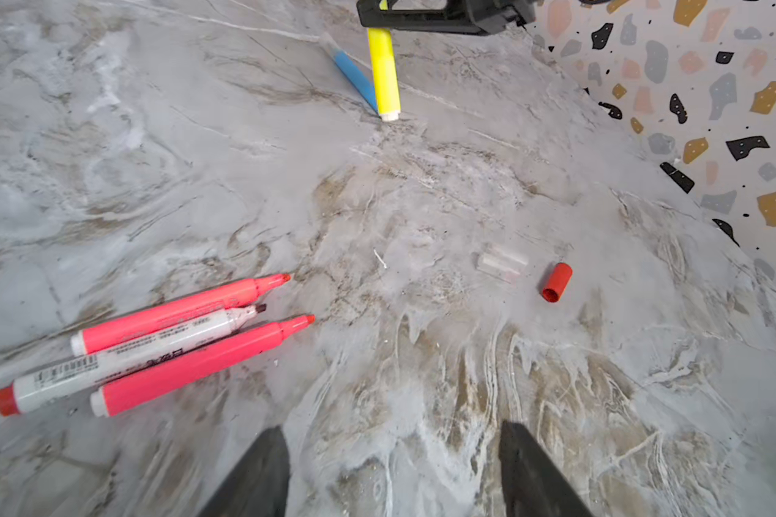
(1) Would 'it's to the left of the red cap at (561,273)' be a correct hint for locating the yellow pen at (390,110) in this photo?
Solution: yes
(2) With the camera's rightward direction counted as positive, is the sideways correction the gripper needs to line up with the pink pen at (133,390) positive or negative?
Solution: negative
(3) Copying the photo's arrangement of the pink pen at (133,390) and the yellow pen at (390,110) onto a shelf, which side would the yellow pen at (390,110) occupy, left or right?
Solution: right
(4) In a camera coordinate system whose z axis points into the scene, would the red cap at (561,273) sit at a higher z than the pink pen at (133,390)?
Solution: yes
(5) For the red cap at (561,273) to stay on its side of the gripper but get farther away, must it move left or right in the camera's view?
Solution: right
